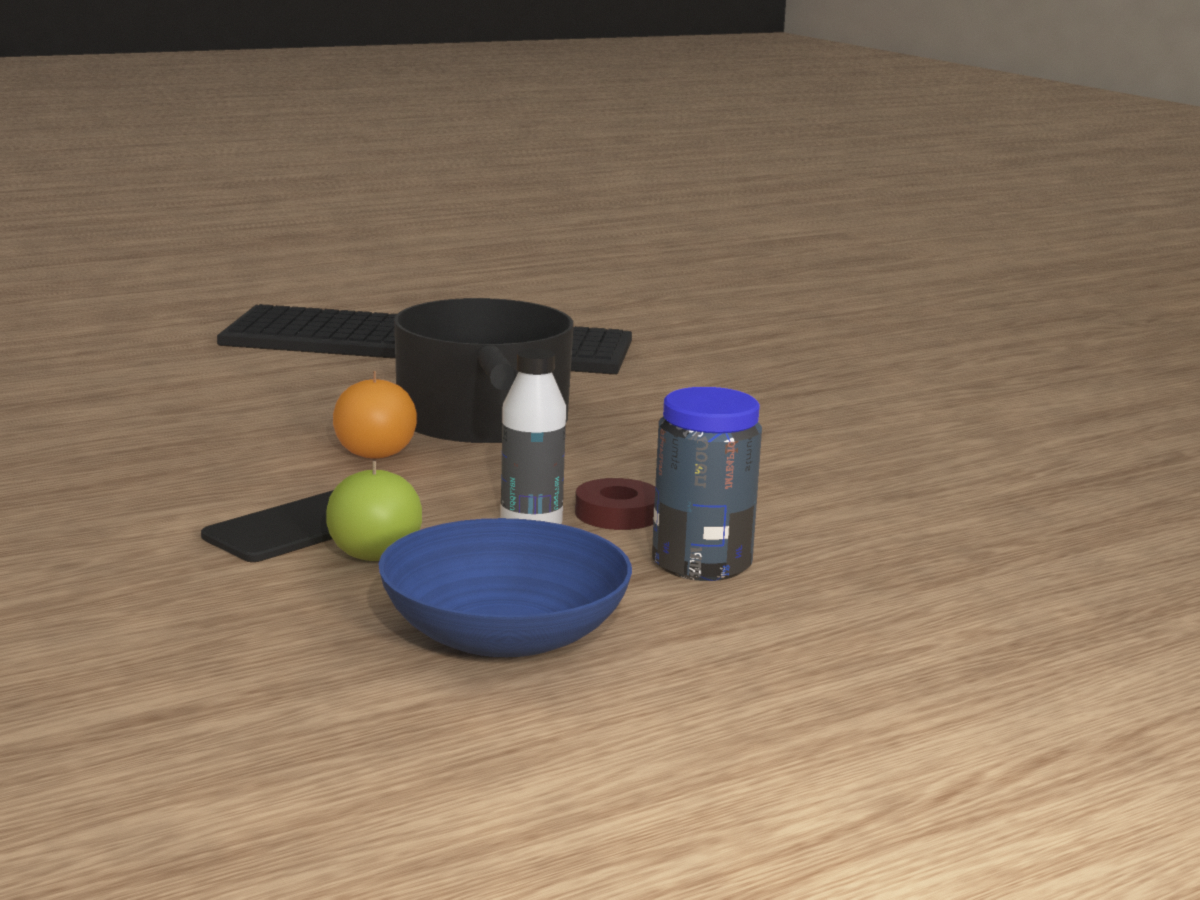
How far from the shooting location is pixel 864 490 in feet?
5.119

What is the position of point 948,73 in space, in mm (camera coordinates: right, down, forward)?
(871, -941, 4441)

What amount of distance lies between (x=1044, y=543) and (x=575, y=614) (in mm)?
475

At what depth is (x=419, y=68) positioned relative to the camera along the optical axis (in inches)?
163.36

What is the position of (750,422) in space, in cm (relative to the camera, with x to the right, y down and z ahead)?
(11.2, -2.1, 132.6)

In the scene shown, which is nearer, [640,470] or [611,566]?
[611,566]

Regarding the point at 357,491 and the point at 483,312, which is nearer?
the point at 357,491

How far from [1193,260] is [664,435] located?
4.675ft

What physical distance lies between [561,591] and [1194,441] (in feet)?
2.462

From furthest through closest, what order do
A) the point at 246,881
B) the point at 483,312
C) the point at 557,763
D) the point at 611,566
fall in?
1. the point at 483,312
2. the point at 611,566
3. the point at 557,763
4. the point at 246,881

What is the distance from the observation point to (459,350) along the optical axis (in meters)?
1.612

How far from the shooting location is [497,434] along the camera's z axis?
5.383 feet

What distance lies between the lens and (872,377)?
74.44 inches

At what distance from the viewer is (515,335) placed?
177.2cm

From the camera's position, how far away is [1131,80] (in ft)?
13.734

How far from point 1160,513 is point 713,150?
71.28 inches

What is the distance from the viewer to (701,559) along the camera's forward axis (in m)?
1.345
